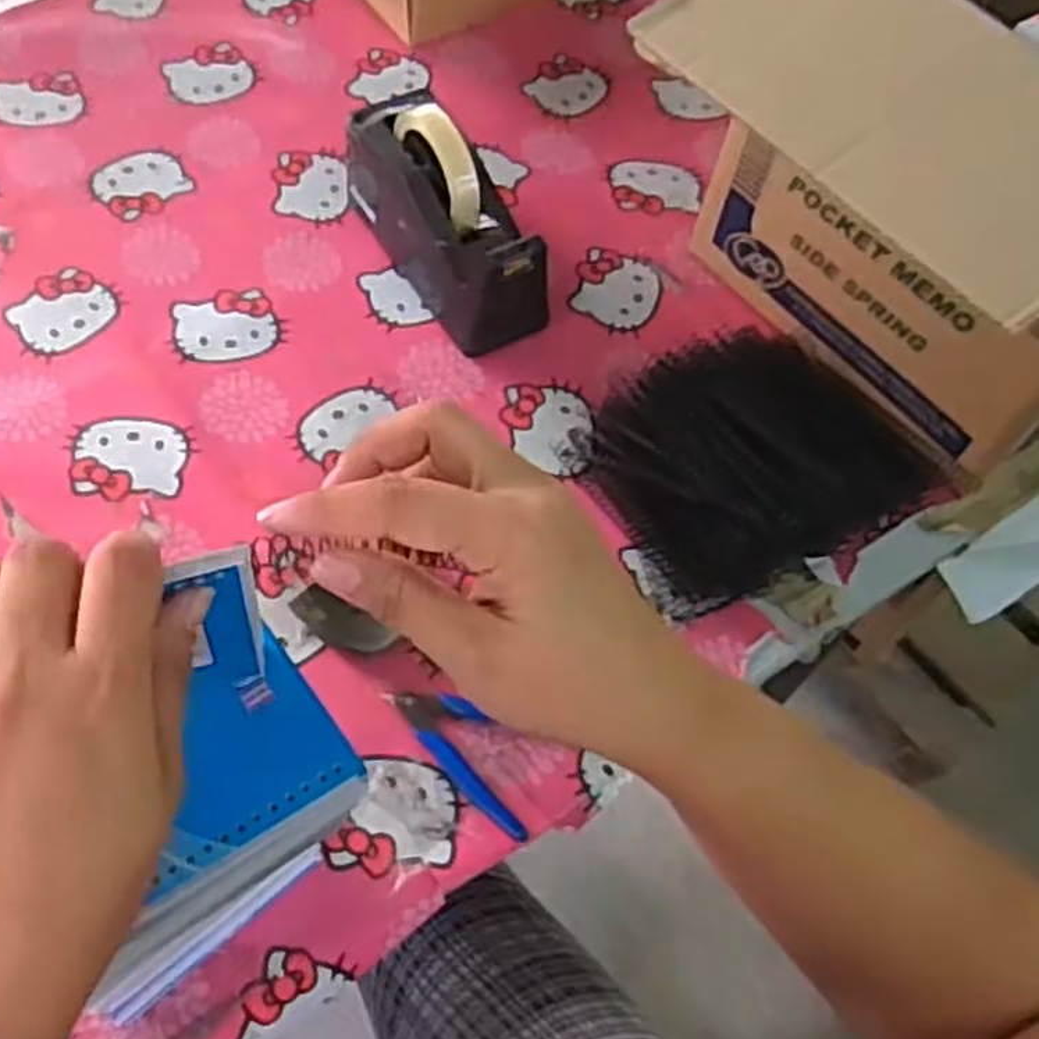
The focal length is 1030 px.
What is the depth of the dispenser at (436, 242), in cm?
80.5
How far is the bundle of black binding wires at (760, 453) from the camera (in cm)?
73.5
